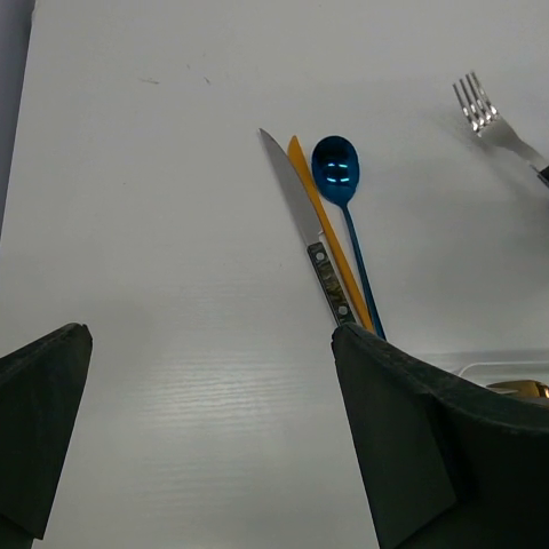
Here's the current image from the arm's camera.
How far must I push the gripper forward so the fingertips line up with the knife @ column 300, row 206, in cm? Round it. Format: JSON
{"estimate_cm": 20}

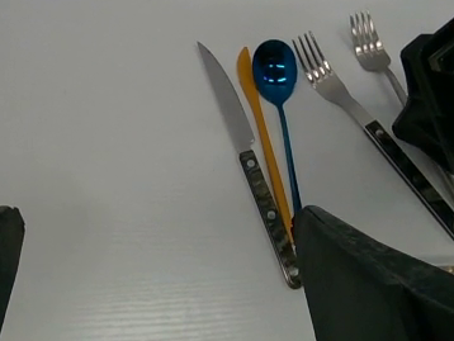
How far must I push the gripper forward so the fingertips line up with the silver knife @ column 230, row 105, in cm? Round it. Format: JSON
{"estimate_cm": 23}

